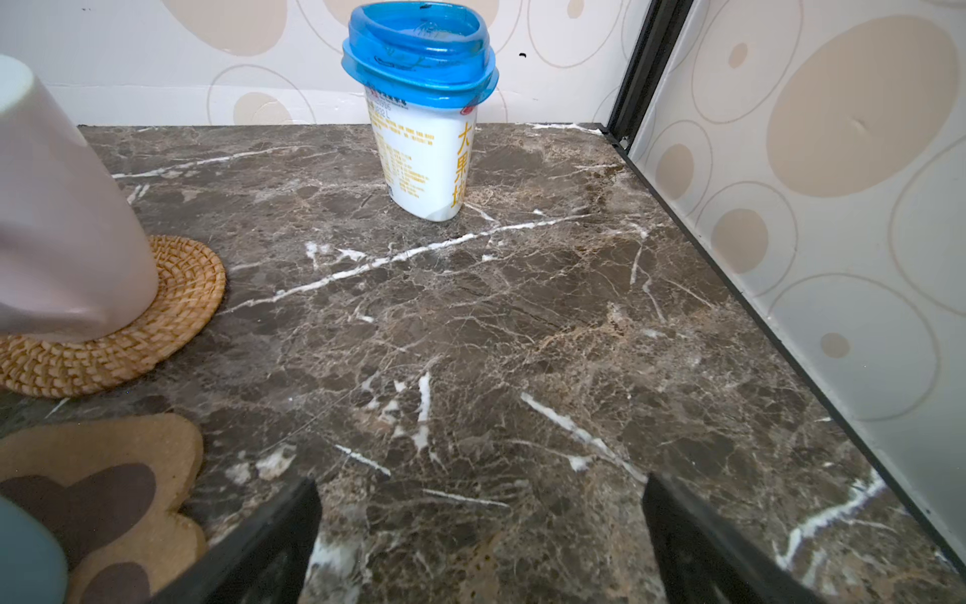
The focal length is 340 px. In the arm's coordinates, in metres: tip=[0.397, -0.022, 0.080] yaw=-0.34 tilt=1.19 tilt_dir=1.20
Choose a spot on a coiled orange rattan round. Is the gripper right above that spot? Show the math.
Coiled orange rattan round: pixel (178, 293)
Where the gripper would land: (470, 539)
Error right in the image ≈ -0.177 m
Error up in the image ≈ 0.110 m
Image right, in the arm's axes = (cos(yaw), sin(yaw)) = (cos(-0.34), sin(-0.34)) = (0.943, -0.333)
Image up, in the arm's axes = (-sin(yaw), cos(yaw)) = (0.333, 0.943)
Move = error right × image right + error up × image up = -0.177 × (0.943, -0.333) + 0.110 × (0.333, 0.943) = (-0.130, 0.163) m
Target = tip + move = (0.397, -0.022) + (-0.130, 0.163) = (0.267, 0.141) m
Distance to move = √((-0.130)² + 0.163²) = 0.208 m
Lined up (within 0.02 m)? 0.208 ≥ 0.02, so no
